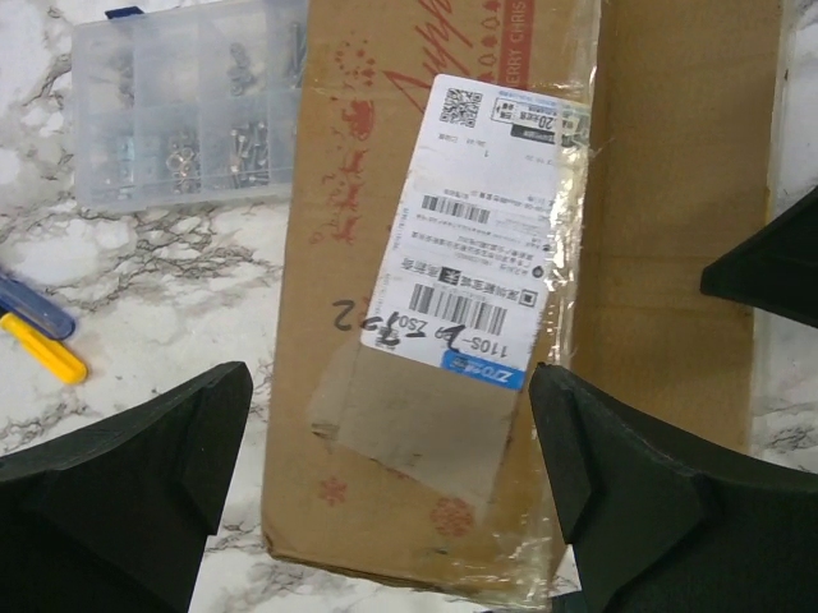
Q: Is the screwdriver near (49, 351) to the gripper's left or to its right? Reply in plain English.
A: Compared with the jaws, the screwdriver near (49, 351) is off to the left.
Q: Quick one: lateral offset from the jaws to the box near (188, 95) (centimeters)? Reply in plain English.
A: The lateral offset of the box near (188, 95) from the gripper fingertips is 16.5 cm left.
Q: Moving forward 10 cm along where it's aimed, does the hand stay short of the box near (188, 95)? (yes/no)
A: Yes.
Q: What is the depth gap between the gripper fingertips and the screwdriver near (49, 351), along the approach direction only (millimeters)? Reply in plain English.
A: Measured along the approach axis, the fingertips are short of the screwdriver near (49, 351) by 148 mm.
